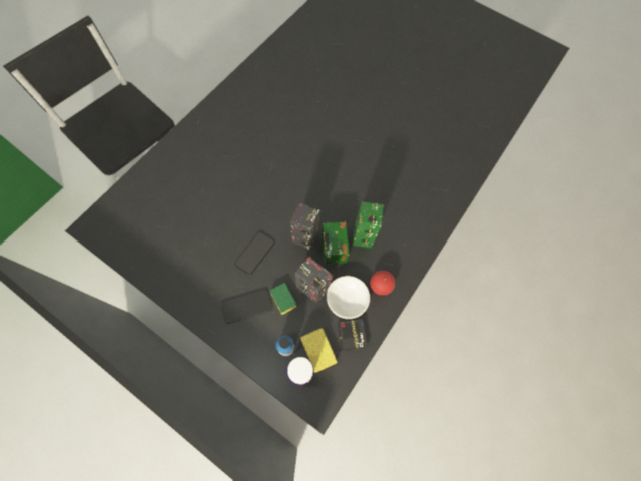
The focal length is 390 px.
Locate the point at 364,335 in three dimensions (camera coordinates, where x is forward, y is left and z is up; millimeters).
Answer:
(1246, -139, -302)

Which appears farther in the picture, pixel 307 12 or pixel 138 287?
pixel 307 12

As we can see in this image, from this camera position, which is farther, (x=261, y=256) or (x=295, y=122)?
(x=295, y=122)

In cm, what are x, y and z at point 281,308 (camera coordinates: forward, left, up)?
(126.4, 12.5, -21.9)

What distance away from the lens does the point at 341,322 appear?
1.26m

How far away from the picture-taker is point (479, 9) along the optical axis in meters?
1.83

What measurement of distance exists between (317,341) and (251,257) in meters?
0.36

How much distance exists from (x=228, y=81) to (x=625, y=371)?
2491 millimetres

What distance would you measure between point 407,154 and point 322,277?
0.67 metres

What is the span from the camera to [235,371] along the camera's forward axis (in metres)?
2.03

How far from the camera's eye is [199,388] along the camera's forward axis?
1525 mm

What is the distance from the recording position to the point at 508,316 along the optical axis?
219.1 centimetres

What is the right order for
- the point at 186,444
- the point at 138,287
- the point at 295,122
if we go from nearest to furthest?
the point at 138,287 → the point at 295,122 → the point at 186,444

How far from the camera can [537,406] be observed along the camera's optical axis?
2.03m

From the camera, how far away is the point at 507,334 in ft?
7.07

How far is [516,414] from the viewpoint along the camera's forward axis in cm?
200.9

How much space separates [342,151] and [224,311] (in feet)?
2.43

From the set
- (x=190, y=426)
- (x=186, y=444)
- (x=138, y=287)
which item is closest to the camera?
(x=190, y=426)

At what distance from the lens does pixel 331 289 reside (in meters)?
1.29

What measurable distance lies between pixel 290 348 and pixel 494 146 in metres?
1.12

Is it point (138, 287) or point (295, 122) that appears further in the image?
point (295, 122)

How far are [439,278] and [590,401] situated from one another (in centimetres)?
98.2

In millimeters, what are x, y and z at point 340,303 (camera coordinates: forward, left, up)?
(1303, -65, -209)
